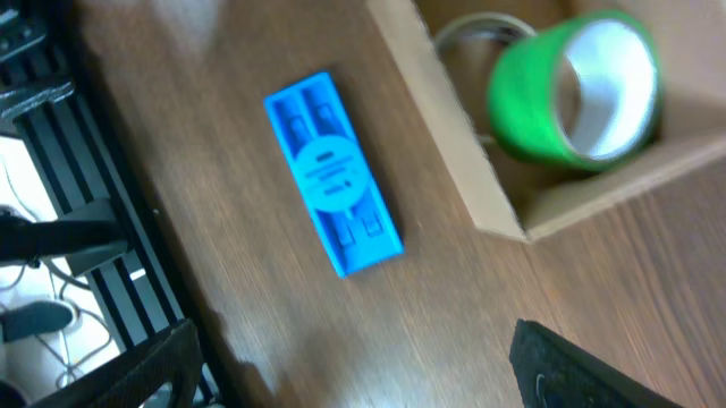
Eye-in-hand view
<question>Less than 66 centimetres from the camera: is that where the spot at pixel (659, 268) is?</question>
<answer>Yes</answer>
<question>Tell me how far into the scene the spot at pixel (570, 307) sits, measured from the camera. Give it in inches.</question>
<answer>10.9 inches</answer>
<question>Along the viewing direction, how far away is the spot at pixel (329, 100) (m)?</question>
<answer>0.278 metres</answer>
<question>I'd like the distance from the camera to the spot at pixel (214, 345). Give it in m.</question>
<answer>0.294 metres</answer>
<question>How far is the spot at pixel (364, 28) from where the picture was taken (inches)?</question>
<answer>11.4 inches</answer>
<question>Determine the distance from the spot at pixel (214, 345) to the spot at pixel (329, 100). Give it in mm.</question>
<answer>214 millimetres</answer>
